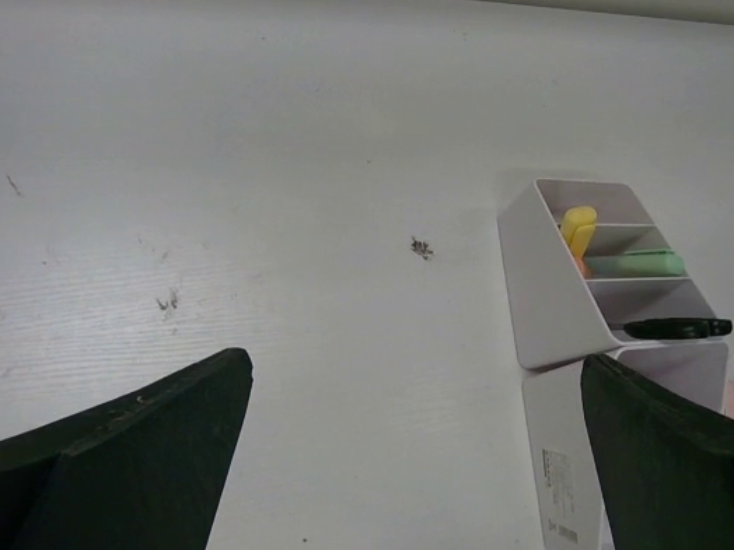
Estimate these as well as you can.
Identify whether the green highlighter is left or right of the gripper in the image.
A. right
B. left
=> A
How far in the gripper's pointing direction does the green highlighter lie beyond the fingertips?
A. 338 mm
B. 577 mm
C. 116 mm
D. 198 mm
=> D
